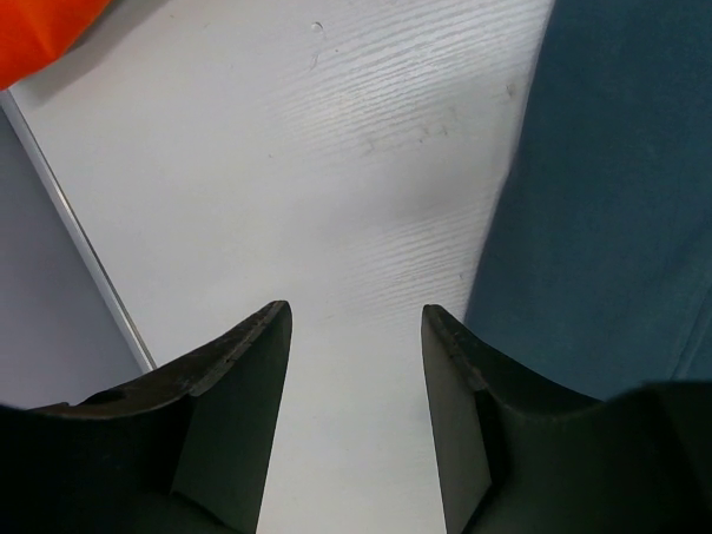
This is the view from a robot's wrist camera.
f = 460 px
### Is the blue cloth located at <614, 285> beyond where the jaws end up after a 5 cm advance along their pointing direction? (yes/no)
Yes

### Lateral shift needed to align the end effector with the blue cloth located at <614, 285>? Tell me briefly.
Roughly 13.5 cm right.

